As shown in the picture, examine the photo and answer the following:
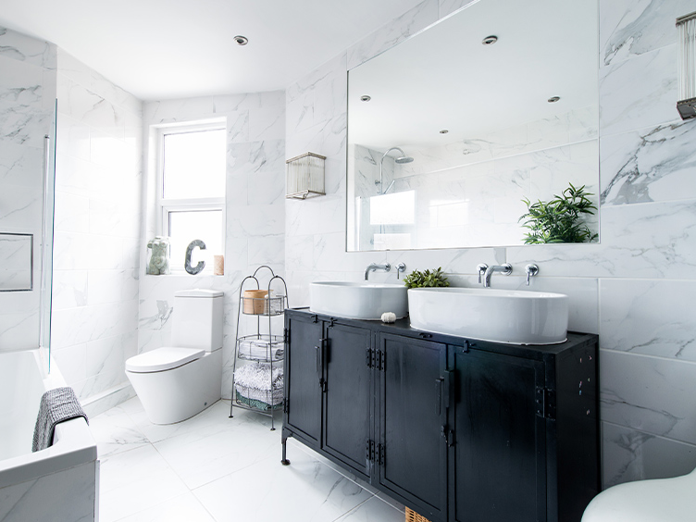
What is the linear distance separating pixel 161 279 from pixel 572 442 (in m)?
2.99

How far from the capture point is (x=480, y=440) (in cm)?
124

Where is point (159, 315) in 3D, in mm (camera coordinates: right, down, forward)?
(-1603, 457, 3036)

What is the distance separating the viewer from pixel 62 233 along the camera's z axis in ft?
8.05

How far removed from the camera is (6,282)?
7.08 feet

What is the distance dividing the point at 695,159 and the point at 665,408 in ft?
2.70

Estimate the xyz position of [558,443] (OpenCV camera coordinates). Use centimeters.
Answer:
(61, 53, 109)

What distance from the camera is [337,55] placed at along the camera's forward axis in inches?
95.3

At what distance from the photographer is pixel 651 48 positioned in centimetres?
131

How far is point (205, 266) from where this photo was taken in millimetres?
3142

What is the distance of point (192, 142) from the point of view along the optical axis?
127 inches

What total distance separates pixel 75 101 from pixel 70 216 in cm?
82

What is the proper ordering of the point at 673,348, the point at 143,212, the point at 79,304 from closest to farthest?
the point at 673,348 < the point at 79,304 < the point at 143,212

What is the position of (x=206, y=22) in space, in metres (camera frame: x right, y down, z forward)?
(-0.84, -1.40, 2.12)

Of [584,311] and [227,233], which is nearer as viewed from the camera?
[584,311]

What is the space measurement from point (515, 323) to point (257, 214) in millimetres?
2197

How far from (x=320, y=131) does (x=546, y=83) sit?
1.40 metres

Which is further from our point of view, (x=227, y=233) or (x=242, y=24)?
(x=227, y=233)

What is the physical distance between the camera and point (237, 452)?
83.8 inches

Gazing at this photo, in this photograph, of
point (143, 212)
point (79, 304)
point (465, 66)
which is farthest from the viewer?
point (143, 212)

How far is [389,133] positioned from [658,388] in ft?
5.40

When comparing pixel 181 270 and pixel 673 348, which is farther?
pixel 181 270

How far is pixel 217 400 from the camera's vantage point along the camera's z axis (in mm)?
2887
